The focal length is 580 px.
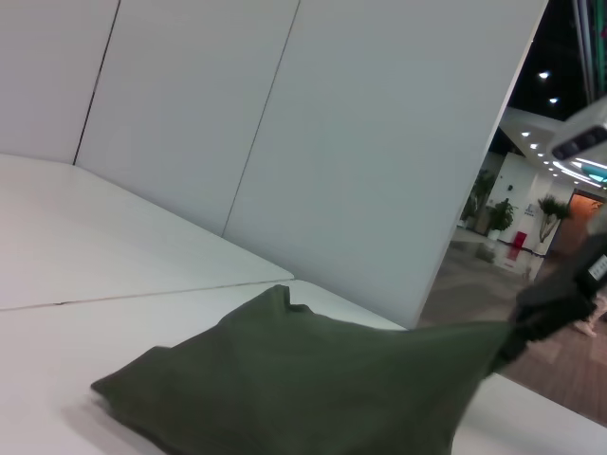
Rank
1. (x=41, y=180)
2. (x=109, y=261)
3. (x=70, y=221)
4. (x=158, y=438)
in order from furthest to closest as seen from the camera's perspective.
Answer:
(x=41, y=180) → (x=70, y=221) → (x=109, y=261) → (x=158, y=438)

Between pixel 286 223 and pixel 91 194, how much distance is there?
13.81 inches

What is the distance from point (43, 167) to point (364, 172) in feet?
2.028

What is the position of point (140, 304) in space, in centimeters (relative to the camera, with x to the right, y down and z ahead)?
(-16.5, 7.7, 61.1)

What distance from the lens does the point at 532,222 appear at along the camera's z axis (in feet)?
19.797

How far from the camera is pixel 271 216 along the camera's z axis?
103.0 centimetres

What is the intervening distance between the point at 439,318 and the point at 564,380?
86.8 centimetres

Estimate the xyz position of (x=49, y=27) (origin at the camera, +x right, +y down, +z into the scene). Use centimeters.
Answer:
(-45.1, -37.2, 106.4)

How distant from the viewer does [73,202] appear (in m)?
0.937

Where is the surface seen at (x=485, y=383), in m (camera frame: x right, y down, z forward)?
(0.241, 0.196, 0.750)

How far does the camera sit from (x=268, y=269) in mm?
941

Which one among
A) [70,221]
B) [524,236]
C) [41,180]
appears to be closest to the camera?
[70,221]

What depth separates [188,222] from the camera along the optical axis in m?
1.093

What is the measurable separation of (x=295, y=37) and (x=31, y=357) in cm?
73.4

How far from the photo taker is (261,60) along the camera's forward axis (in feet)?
3.383

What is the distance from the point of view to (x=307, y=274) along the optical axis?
1000mm

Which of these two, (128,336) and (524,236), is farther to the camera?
(524,236)

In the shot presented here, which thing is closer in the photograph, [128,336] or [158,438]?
[158,438]

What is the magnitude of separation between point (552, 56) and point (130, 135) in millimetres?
5493

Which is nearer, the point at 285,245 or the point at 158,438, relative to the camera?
the point at 158,438

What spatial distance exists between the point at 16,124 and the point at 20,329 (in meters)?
0.742

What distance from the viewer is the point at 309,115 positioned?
3.252 feet

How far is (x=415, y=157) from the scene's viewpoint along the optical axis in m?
0.910
